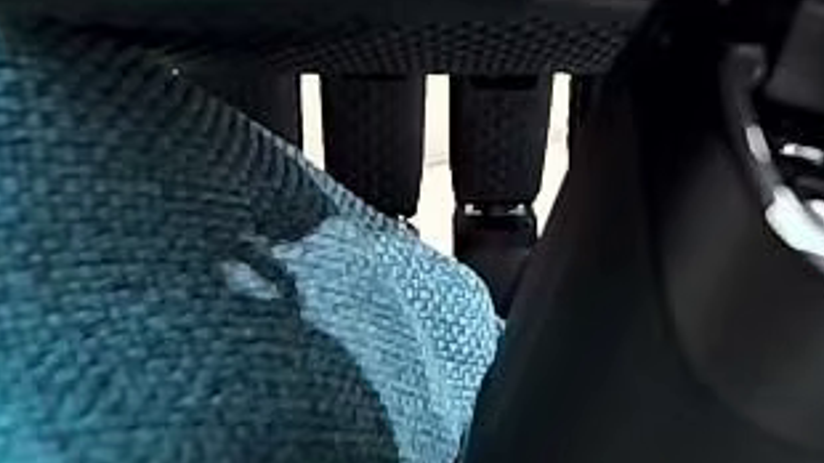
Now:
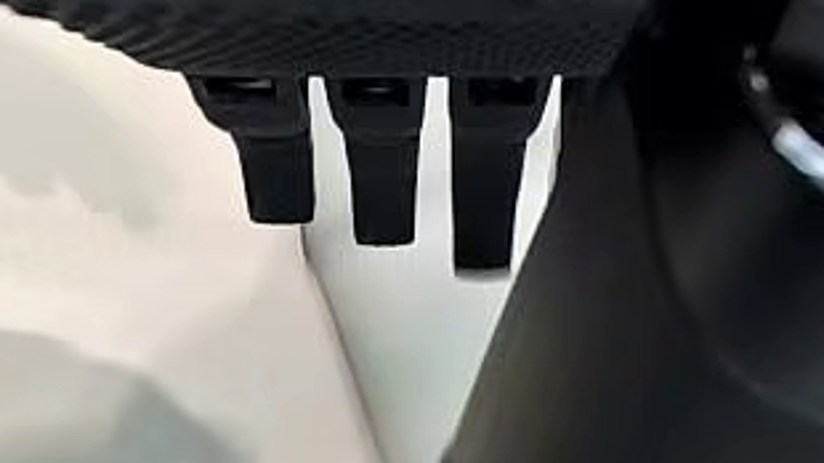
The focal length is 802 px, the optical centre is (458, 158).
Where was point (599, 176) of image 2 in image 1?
on the gripper
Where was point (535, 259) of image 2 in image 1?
on the gripper
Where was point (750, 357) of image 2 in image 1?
on the gripper
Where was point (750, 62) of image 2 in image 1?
on the gripper
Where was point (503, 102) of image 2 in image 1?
on the gripper
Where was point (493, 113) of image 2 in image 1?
on the gripper
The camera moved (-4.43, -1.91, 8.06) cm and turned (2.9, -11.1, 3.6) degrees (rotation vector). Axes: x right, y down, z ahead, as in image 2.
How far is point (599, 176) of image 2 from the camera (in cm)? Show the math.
Same point in image 1: it moves with the camera, so can't triangulate
Depth by eye ~ 7.8 cm
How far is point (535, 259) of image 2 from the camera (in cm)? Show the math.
Same point in image 1: it moves with the camera, so can't triangulate
Depth by eye ~ 8.9 cm
